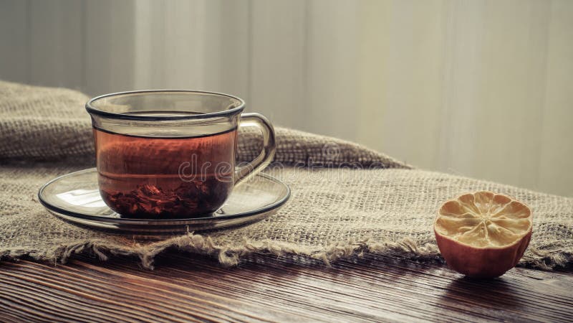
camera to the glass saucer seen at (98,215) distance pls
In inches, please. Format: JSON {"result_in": 20.7}
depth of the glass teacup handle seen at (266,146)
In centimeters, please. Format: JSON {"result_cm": 59.0}
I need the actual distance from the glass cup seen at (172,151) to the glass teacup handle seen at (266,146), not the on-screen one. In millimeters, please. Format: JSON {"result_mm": 80}
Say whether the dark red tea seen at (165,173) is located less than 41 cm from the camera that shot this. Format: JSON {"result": false}
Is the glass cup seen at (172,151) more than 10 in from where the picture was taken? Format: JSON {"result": true}
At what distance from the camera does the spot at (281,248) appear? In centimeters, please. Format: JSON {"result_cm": 53.1}
